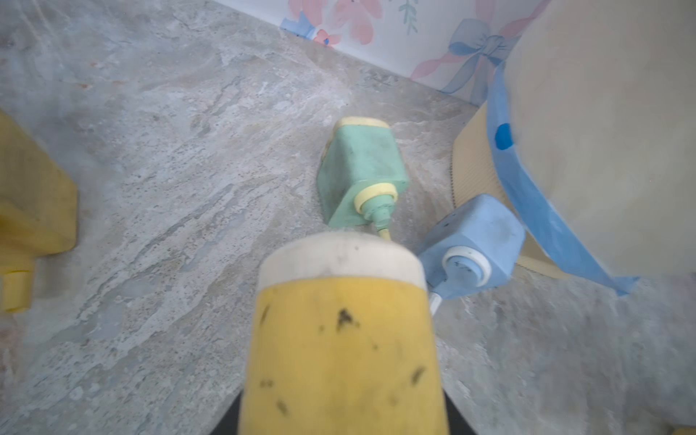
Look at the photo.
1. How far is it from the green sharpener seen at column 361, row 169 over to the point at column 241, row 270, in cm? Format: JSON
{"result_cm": 12.0}
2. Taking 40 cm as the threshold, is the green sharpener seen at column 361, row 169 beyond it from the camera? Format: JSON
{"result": false}
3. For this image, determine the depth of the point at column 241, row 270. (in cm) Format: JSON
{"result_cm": 19.5}
